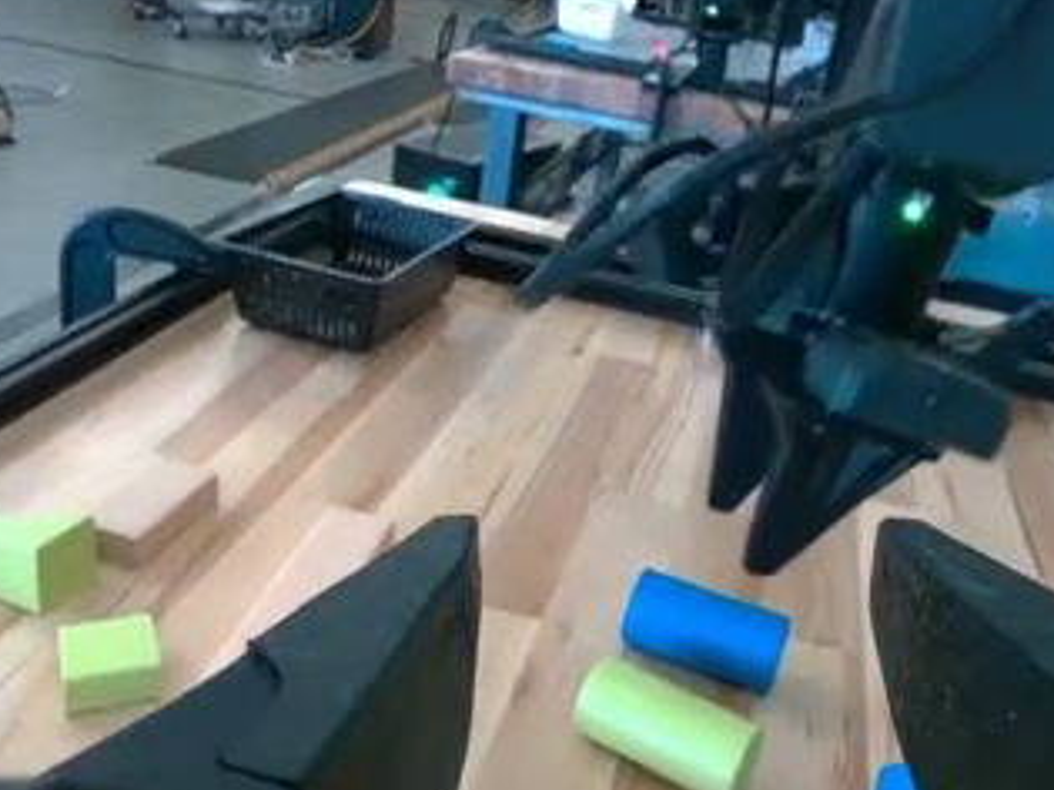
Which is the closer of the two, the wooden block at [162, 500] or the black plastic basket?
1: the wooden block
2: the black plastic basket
1

